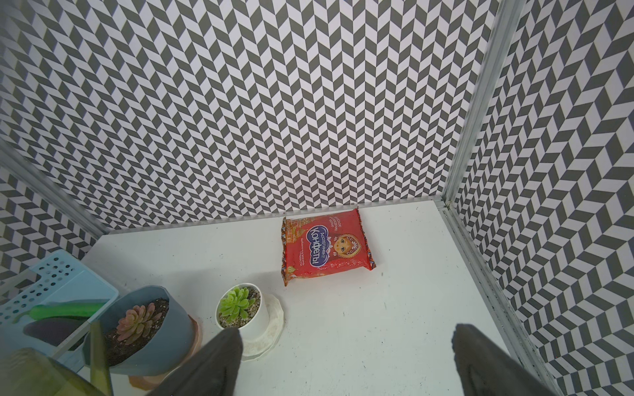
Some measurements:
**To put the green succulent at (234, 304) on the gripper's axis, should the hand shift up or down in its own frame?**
down

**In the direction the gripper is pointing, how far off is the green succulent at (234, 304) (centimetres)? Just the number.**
24.3

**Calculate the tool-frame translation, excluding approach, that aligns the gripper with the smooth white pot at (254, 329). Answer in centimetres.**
left by 14.8 and down by 30.9

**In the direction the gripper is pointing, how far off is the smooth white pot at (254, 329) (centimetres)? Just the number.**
22.4

